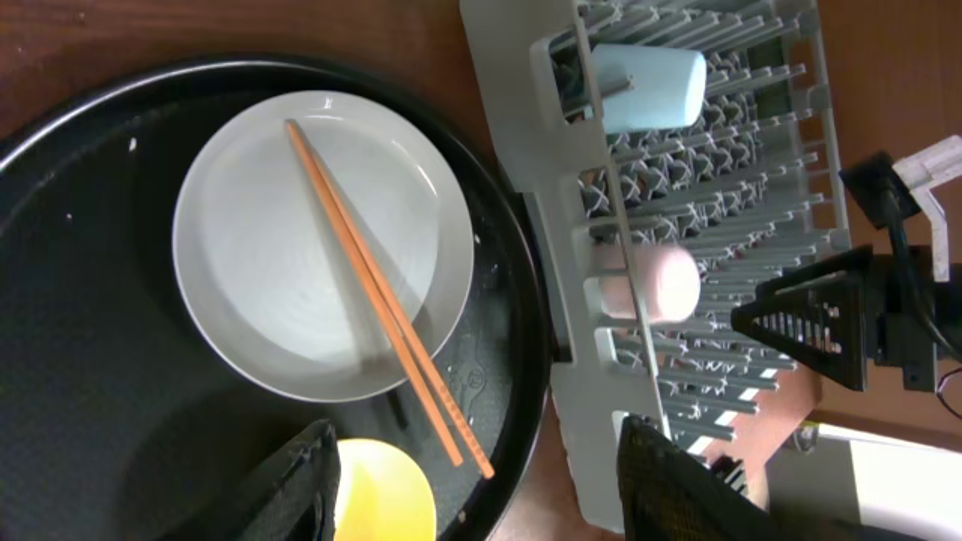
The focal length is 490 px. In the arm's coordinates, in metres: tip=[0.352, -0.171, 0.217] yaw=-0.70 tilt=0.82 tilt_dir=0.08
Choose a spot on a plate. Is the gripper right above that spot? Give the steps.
Plate: at (278, 307)
Going straight down, the gripper lands at: (244, 358)
Offset right in the picture: about 0.021 m
Offset up in the picture: about 0.028 m
Picture right, in the arm's axes = (cos(yaw), sin(yaw)) = (cos(-0.70), sin(-0.70)) = (0.765, -0.644)
Picture up, in the arm's axes = (-sin(yaw), cos(yaw)) = (0.644, 0.765)
Move = offset right * picture right + offset up * picture up = 0.021 * (0.765, -0.644) + 0.028 * (0.644, 0.765) = (0.034, 0.008) m
Goal = tip + move = (0.352, -0.171) + (0.034, 0.008) = (0.386, -0.163) m
Distance to move = sqrt(0.034^2 + 0.008^2) = 0.035 m
Lined up (within 0.02 m)? 0.035 >= 0.02, so no
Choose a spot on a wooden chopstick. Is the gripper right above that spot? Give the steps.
Wooden chopstick: at (325, 194)
Going straight down, the gripper lands at: (244, 358)
Offset right in the picture: about 0.042 m
Offset up in the picture: about 0.097 m
Picture right, in the arm's axes = (cos(yaw), sin(yaw)) = (cos(-0.70), sin(-0.70)) = (0.765, -0.644)
Picture up, in the arm's axes = (-sin(yaw), cos(yaw)) = (0.644, 0.765)
Move = offset right * picture right + offset up * picture up = 0.042 * (0.765, -0.644) + 0.097 * (0.644, 0.765) = (0.095, 0.047) m
Goal = tip + move = (0.352, -0.171) + (0.095, 0.047) = (0.447, -0.124) m
Distance to move = sqrt(0.095^2 + 0.047^2) = 0.106 m
Lined up (within 0.02 m)? 0.106 >= 0.02, so no
